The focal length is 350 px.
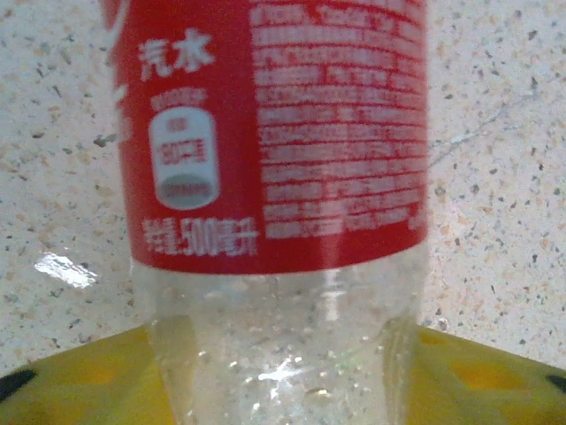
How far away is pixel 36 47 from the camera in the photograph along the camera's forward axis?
8.6 centimetres

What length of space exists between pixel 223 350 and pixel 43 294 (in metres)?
0.055

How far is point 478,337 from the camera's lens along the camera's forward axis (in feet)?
0.438

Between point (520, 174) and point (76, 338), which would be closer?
point (76, 338)

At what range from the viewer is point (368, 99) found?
0.067m

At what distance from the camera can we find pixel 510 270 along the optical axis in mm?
131

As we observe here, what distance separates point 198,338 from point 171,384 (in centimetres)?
1.6

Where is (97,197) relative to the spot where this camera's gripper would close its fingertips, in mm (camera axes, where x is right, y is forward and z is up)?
(-53, 2, 38)

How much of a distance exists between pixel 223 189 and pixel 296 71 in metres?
0.025

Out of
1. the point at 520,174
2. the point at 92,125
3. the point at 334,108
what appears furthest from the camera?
the point at 520,174

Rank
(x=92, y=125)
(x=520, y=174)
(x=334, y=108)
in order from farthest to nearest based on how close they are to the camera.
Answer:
1. (x=520, y=174)
2. (x=92, y=125)
3. (x=334, y=108)

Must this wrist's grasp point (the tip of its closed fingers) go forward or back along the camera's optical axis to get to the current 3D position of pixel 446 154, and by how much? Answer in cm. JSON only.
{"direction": "forward", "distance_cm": 2.2}

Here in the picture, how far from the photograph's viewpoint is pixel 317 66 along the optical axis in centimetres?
6.2

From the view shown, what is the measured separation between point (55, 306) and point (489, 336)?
0.153 metres

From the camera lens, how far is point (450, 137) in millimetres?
115

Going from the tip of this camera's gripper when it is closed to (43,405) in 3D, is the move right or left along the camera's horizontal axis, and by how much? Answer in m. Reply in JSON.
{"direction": "left", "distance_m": 0.041}

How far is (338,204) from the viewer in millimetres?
66

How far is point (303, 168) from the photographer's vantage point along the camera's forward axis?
0.063m

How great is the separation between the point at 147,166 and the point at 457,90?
100 millimetres

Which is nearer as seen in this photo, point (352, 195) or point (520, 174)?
point (352, 195)

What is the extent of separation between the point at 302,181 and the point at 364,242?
19mm

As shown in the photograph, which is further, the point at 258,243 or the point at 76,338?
the point at 76,338

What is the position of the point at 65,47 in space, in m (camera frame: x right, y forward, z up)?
(-0.056, 0.087, 0.042)

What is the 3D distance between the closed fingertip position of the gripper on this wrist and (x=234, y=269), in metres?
0.038

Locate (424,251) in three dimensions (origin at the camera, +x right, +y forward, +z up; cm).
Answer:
(5.0, 12.1, -1.4)

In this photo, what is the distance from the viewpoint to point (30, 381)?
0.060m

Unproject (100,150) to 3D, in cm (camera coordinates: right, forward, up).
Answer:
(-5.0, 9.3, 1.7)
